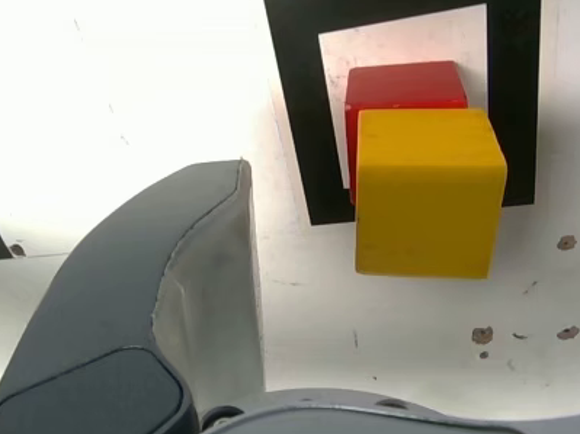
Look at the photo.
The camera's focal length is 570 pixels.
**Question:** To centre the yellow cube at x=431, y=163 by extending the frame, which side should I extend, left or right?
Options: left | right
**Answer:** right

**Question:** Which thirds line would the yellow cube at x=431, y=163 have to cross the centre of the frame to reach: right or left?
Options: right | left
**Answer:** left

